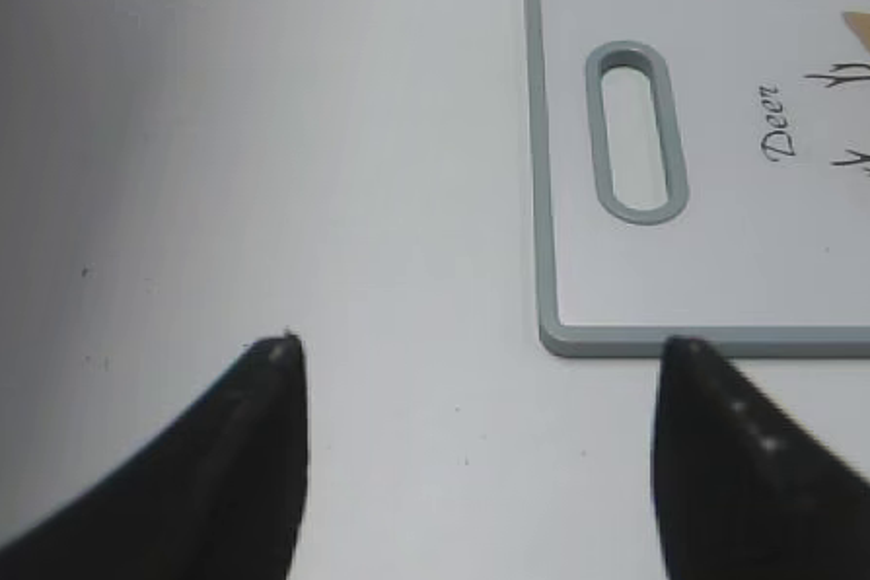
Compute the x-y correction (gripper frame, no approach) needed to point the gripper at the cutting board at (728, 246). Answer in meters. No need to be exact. 0.11 to the right, 0.11 down
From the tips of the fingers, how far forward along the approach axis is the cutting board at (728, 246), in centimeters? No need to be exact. 27
